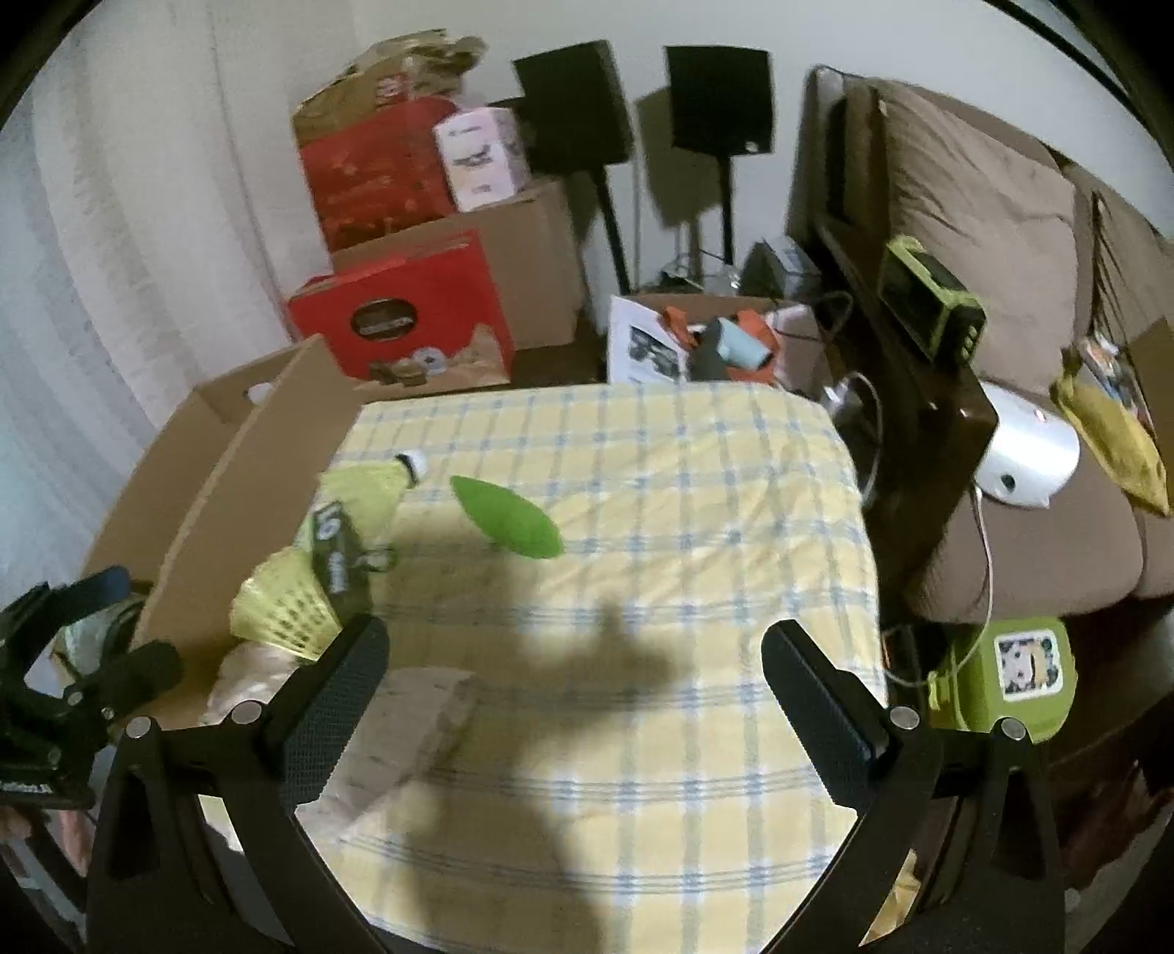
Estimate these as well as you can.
Does dragging the shuttlecock rightward take it away from the middle of the image?
[1] yes [2] no
=> [2] no
Would pulling the shuttlecock to the right bring it closer to the centre of the photo?
[1] no [2] yes
=> [2] yes
